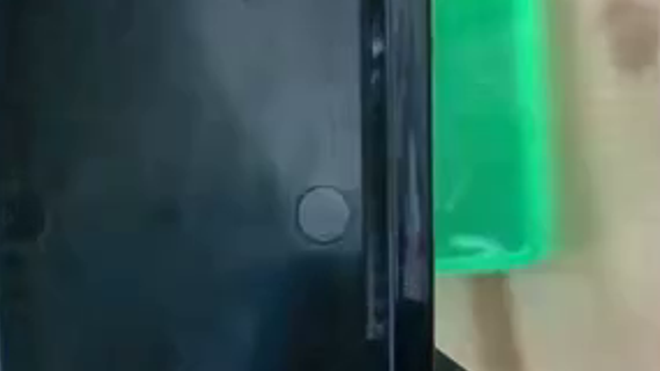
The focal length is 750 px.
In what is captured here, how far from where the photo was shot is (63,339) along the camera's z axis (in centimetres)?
17.8

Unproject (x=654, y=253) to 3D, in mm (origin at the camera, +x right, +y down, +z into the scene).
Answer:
(111, 24, 255)

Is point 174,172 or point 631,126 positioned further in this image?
point 631,126

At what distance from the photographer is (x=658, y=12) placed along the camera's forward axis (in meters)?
0.28

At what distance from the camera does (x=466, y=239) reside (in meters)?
0.29

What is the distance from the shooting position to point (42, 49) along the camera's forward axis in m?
0.19

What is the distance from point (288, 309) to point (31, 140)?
7.8 cm

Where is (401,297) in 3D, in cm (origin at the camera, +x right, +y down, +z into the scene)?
(0.9, 1.4, 9.0)

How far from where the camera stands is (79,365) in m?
0.18

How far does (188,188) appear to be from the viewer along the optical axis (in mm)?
175

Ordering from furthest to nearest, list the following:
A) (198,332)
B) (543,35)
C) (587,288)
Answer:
(543,35), (587,288), (198,332)

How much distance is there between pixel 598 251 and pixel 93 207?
0.18m

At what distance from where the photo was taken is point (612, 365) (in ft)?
0.82

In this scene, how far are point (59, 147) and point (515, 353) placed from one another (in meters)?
0.17

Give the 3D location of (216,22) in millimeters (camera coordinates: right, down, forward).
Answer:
(-26, -37, 177)

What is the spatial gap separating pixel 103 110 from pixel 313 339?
0.246 feet

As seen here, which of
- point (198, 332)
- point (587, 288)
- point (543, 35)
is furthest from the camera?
point (543, 35)

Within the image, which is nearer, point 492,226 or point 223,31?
point 223,31

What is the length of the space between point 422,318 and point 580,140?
211 mm

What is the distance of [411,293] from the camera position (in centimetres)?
9.0

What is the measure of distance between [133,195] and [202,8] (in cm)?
4.7

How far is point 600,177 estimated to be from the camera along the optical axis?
0.895ft

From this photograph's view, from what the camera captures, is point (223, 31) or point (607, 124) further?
point (607, 124)
